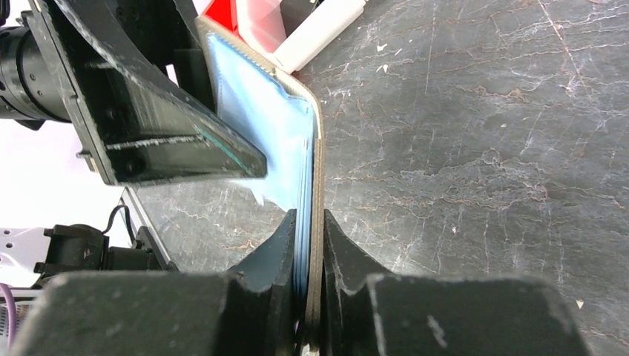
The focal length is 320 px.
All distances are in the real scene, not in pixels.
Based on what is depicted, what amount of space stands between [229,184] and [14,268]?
264 millimetres

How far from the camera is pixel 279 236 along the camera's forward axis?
0.353 ft

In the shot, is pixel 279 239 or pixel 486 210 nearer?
pixel 279 239

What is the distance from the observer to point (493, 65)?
0.224 metres

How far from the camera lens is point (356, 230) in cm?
26.7

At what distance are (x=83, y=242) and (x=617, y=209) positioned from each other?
54.7 centimetres

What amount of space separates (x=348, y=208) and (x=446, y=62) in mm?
141

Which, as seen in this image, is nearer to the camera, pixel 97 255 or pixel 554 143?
pixel 554 143

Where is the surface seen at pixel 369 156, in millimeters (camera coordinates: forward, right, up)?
(279, 49, 20)

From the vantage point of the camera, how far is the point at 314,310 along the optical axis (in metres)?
0.085

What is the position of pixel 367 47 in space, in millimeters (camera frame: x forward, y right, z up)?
(316, 54, 130)

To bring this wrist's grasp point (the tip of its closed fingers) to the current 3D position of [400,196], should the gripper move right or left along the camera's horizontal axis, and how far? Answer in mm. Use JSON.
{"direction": "right", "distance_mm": 69}

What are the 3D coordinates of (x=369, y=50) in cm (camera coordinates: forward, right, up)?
(31.3, 5.5, 12.6)

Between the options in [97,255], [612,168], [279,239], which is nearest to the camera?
[279,239]

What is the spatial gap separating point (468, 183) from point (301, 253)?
0.164 meters

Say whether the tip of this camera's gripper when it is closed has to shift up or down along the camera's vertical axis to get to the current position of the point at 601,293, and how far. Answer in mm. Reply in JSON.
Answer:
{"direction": "down", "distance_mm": 40}

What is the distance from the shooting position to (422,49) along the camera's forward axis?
0.270 m

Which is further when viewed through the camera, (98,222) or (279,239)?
(98,222)

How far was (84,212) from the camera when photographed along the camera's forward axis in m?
0.717

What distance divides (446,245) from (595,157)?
0.312 feet

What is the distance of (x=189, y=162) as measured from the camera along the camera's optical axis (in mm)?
171

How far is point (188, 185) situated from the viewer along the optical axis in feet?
1.698

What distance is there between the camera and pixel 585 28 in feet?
0.628

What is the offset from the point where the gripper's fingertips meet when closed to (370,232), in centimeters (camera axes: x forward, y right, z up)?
(10.8, 4.8, -2.6)

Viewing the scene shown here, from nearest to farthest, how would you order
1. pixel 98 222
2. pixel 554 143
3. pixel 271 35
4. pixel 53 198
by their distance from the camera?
1. pixel 554 143
2. pixel 271 35
3. pixel 53 198
4. pixel 98 222

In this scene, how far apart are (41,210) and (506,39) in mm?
847

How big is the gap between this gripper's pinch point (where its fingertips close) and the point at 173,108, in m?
0.084
